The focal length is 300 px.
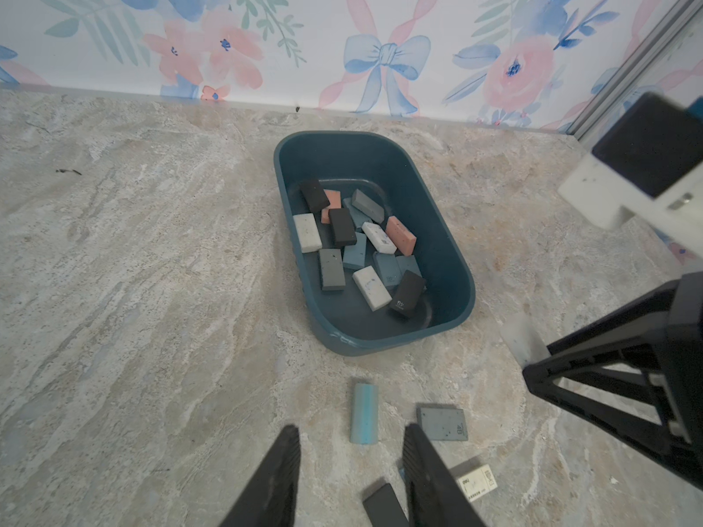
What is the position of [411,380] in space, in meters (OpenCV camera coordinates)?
(0.059, 0.108, 0.290)

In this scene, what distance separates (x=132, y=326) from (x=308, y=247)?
6.79 inches

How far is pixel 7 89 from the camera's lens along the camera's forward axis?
358mm

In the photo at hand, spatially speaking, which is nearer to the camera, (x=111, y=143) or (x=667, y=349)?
(x=667, y=349)

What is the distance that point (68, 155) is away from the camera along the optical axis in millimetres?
329

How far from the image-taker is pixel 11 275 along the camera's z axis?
0.256 meters

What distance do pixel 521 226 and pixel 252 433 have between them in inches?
17.37

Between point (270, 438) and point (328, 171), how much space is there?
287mm

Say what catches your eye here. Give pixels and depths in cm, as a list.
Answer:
- tabletop (120, 274): 27.7 cm
- plastic storage box (436, 237): 32.3 cm

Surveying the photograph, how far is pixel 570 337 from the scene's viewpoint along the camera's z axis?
0.179m

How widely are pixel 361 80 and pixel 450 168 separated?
0.201m

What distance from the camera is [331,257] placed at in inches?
12.70

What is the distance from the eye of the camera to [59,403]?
0.720 ft

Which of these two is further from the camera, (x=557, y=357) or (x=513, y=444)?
(x=513, y=444)

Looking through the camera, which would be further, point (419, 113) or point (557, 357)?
point (419, 113)

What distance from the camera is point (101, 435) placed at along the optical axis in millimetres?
216

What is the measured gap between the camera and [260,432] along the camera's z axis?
23.9 cm

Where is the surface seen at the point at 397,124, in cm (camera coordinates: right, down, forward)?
(7.9, -22.3, 51.3)
